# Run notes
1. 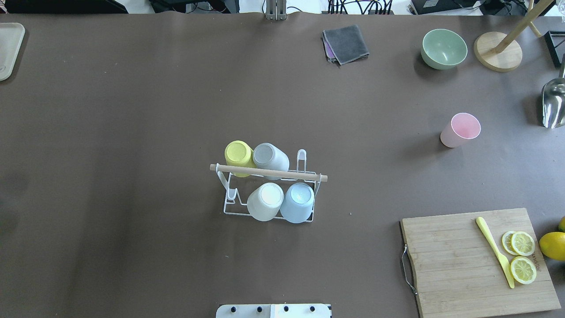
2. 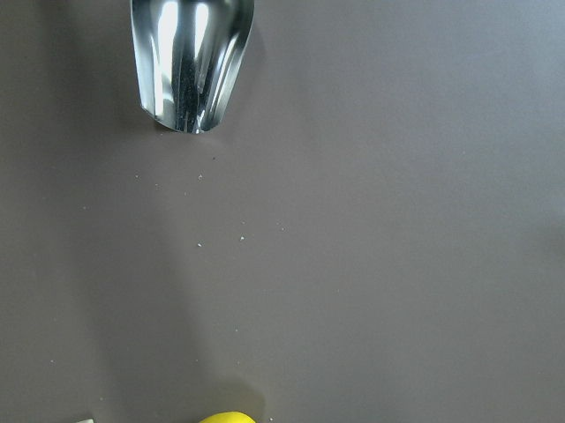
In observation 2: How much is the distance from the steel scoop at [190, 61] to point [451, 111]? 0.237 m
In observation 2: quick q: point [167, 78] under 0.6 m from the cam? yes
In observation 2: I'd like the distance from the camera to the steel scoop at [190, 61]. 0.337 m
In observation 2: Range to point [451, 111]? 0.376 m
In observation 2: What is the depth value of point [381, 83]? 0.370 m
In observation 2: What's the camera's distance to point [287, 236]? 0.376 m
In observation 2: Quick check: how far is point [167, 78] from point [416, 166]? 0.233 m
